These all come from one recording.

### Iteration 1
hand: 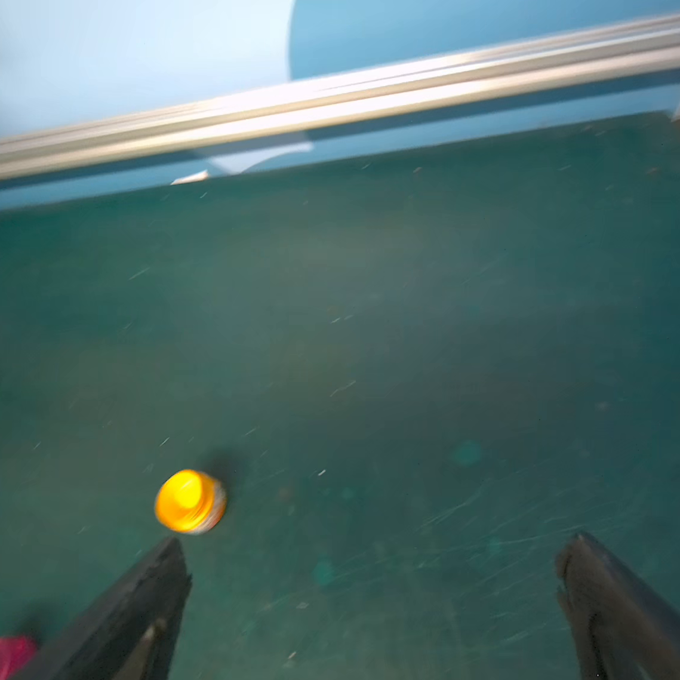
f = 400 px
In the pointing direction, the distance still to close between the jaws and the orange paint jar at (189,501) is 12.9 centimetres.

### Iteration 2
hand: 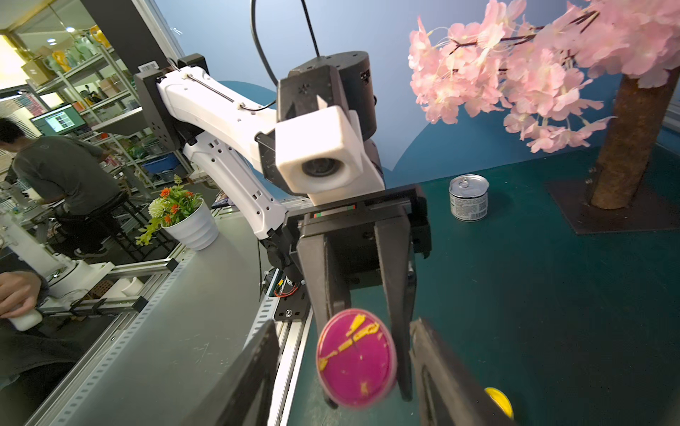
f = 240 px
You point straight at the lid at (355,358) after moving 0.5 centimetres right and 0.7 centimetres down.

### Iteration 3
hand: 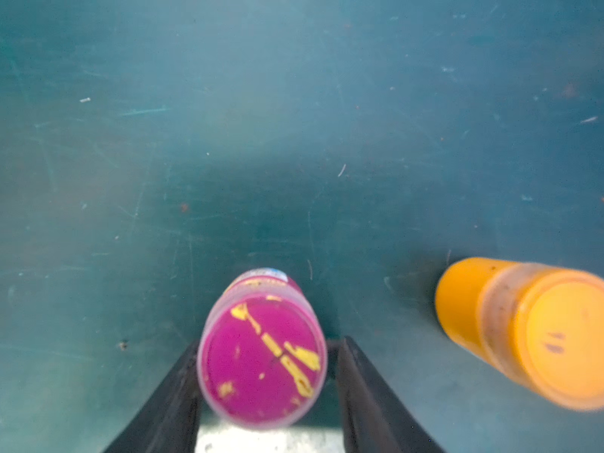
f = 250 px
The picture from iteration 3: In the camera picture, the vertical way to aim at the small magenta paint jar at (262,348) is up.
